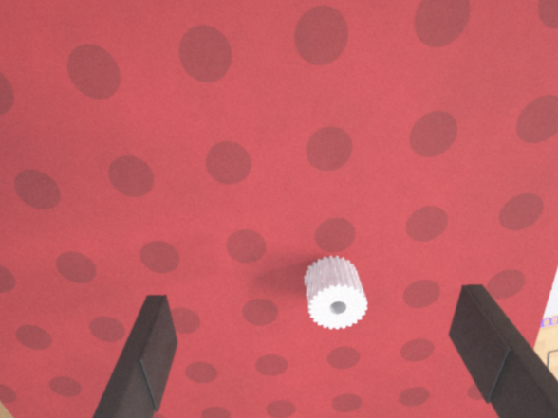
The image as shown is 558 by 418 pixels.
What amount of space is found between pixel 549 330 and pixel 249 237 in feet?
0.638

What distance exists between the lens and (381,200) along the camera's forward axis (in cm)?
17.6

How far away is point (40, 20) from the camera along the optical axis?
0.137m

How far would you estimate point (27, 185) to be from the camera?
0.168 metres

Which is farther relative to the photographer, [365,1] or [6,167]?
[6,167]

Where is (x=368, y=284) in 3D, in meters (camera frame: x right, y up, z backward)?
(0.050, -0.042, -0.200)

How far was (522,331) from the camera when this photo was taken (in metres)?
0.220

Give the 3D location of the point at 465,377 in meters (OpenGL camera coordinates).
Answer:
(0.123, -0.112, -0.239)

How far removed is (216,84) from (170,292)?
0.116m

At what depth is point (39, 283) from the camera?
0.638 ft

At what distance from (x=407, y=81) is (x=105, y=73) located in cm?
12.4

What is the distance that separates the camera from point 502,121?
0.160 m

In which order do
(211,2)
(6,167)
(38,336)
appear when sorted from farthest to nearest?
(38,336) > (6,167) > (211,2)

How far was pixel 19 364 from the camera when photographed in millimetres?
224

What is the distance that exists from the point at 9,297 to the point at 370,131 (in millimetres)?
213

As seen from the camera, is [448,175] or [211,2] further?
[448,175]

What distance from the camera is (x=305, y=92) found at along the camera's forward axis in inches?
5.97
